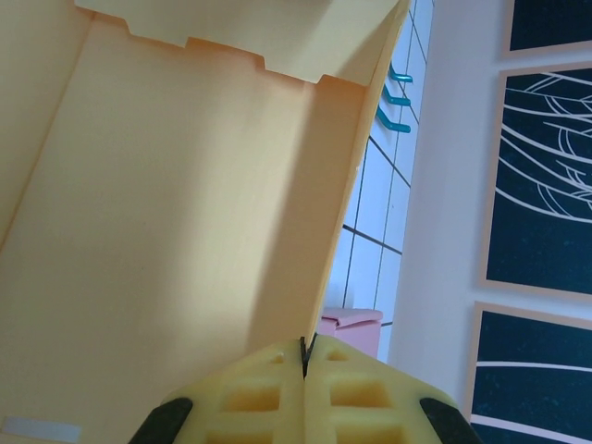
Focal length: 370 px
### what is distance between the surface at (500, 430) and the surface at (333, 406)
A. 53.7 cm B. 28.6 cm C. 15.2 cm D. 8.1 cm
A. 53.7 cm

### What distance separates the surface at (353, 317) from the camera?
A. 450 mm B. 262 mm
B. 262 mm

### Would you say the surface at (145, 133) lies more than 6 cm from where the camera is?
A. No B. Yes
B. Yes

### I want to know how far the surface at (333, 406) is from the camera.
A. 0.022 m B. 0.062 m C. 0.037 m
B. 0.062 m

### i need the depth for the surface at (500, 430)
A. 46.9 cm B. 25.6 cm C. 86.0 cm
A. 46.9 cm

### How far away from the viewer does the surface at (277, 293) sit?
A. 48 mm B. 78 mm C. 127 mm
C. 127 mm

